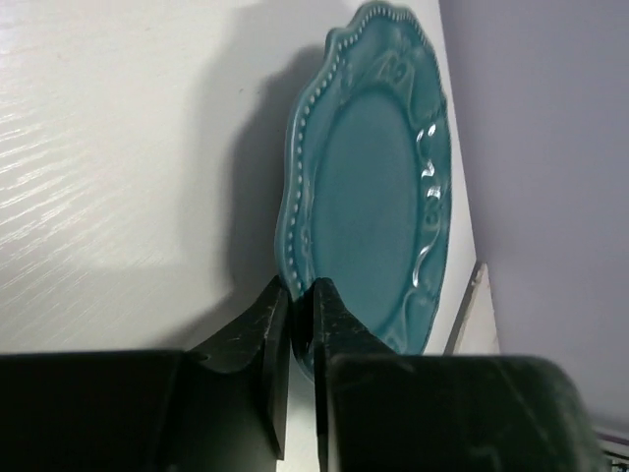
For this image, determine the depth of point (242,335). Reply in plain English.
Point (242,335) sits about 9 centimetres away.

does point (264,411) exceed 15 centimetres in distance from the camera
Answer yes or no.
no

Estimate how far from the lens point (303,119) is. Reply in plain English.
Close to 13 centimetres.

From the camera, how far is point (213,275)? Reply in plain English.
It's roughly 13 centimetres from the lens.

